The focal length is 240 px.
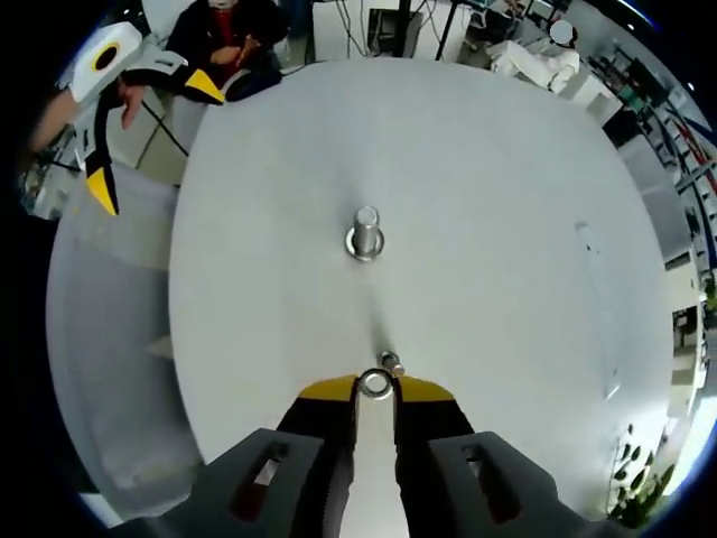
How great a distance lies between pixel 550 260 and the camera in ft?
0.788

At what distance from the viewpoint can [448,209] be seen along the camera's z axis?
0.809ft

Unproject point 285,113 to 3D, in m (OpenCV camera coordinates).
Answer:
(-0.122, -0.240, 0.280)

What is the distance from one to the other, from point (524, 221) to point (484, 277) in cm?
10.8

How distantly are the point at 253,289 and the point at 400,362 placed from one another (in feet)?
0.510

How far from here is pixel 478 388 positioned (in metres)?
0.201

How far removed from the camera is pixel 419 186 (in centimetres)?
25.2

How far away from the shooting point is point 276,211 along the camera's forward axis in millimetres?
237

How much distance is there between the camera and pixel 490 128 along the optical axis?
293mm

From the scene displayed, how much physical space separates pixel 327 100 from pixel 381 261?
0.894 ft

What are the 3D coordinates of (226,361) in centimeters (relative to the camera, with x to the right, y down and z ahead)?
(-13.9, 8.6, 19.6)

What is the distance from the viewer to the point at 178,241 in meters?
0.226

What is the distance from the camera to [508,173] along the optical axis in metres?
0.269

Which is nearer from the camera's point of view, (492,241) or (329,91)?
(492,241)

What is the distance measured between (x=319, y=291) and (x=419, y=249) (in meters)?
0.106

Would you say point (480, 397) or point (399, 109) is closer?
point (480, 397)

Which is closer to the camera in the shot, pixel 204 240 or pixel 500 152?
pixel 204 240

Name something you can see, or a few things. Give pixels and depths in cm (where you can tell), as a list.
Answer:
- small washer [362,387]
- small upright bolt [391,362]: 19.4 cm
- large upright bolt [366,231]: 17.2 cm
